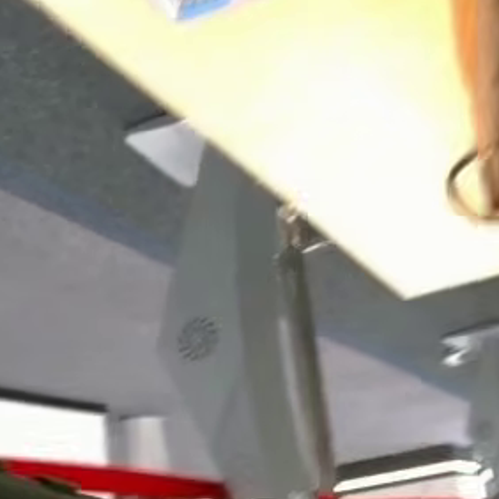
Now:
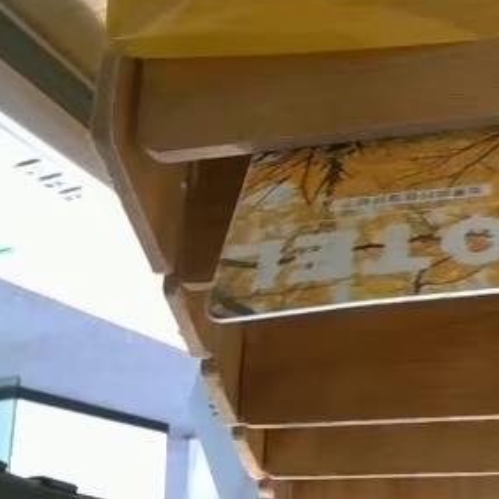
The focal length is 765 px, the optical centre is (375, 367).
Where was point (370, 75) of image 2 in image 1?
out of view
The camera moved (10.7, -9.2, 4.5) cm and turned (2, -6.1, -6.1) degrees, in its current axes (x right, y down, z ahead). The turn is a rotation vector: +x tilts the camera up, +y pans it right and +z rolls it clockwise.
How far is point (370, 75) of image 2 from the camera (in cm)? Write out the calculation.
Same point in image 1: out of view, so can't triangulate
Depth ≈ 12.5 cm
